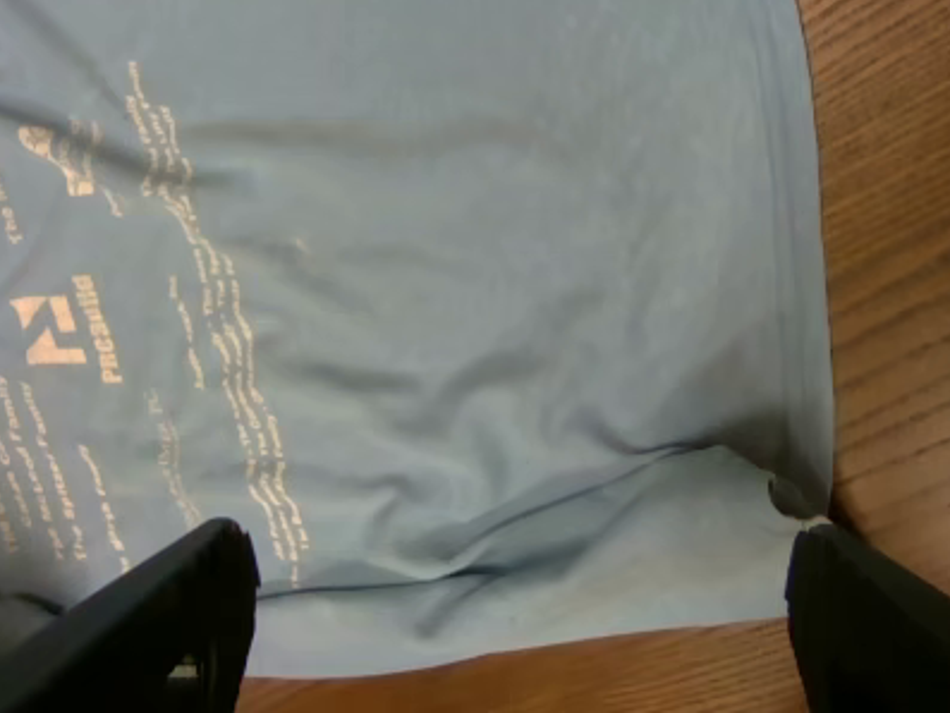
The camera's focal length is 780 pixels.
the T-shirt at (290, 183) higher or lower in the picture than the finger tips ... higher
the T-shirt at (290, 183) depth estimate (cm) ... 31.4
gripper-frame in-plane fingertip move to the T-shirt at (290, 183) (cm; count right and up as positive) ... -9.4, -2.4
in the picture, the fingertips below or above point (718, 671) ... above
